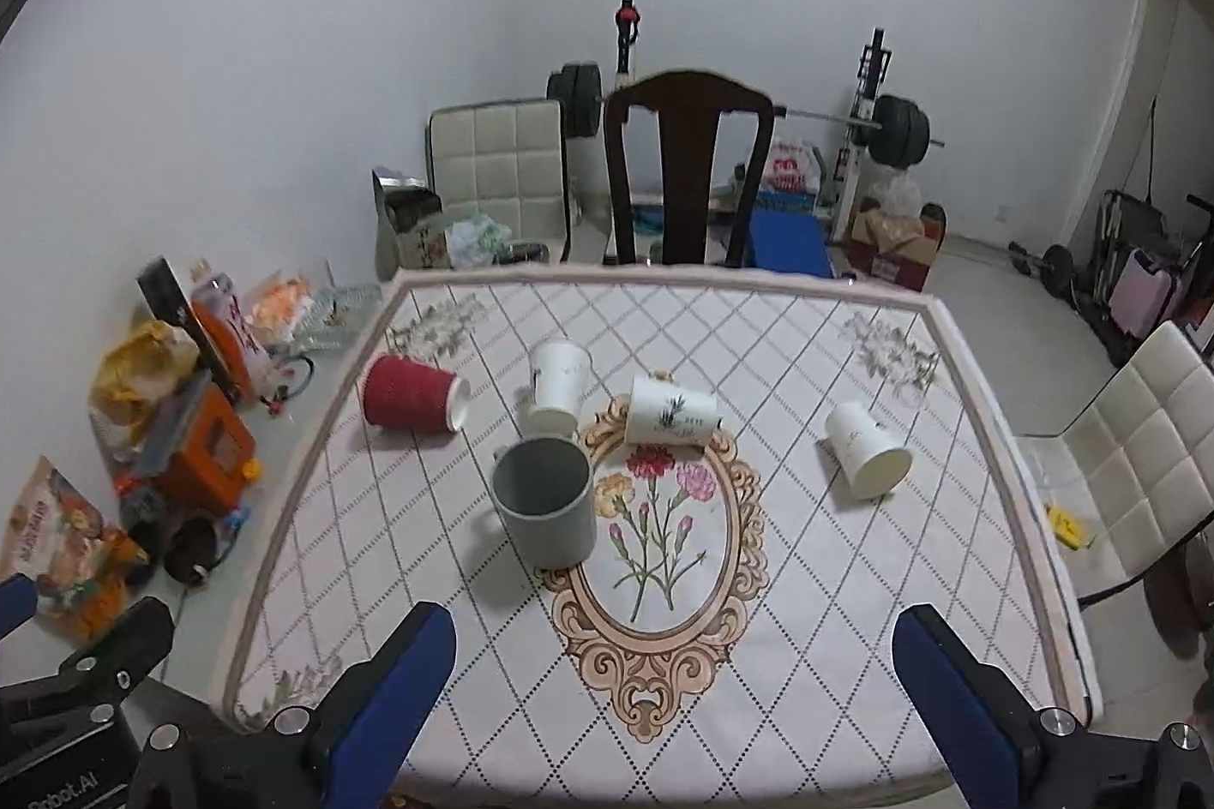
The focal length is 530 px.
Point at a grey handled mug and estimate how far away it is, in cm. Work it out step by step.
Location: (540, 479)
Opposite edges: (537, 438), (546, 569)
Size in the image = sqrt((546 - 537)**2 + (569 - 438)**2) = 131 px
True size ~ 11.4 cm
Depth = focal length * true size / size in the image = 530 * 11.4 / 131 = 46.1 cm
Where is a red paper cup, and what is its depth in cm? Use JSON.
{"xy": [417, 398], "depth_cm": 51.0}
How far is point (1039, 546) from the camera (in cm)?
49.5
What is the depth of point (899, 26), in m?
1.57
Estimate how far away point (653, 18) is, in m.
1.62
